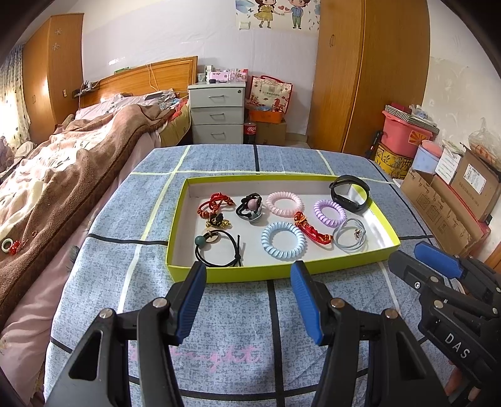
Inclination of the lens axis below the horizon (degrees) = 40
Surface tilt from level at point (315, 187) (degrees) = 76
